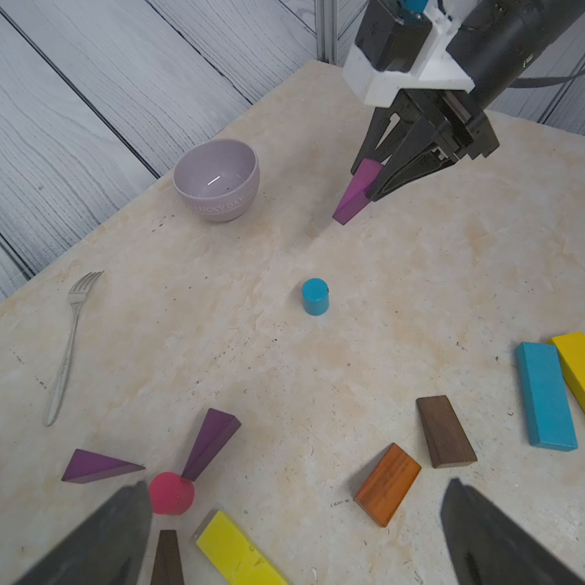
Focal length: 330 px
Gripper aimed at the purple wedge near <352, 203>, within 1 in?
no
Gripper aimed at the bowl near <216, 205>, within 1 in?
no
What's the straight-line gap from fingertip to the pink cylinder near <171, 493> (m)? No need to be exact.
~0.21 m
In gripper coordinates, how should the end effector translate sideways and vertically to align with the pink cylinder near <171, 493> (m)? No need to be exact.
0.09 m left / 0.16 m down
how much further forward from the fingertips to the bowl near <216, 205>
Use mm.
~353 mm
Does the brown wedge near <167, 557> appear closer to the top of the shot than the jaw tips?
no
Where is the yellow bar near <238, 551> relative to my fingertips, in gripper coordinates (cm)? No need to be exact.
4 cm left / 18 cm down / 9 cm forward
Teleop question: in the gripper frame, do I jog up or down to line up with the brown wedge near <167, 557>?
down
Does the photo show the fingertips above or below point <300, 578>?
above
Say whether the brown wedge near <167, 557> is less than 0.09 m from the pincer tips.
no
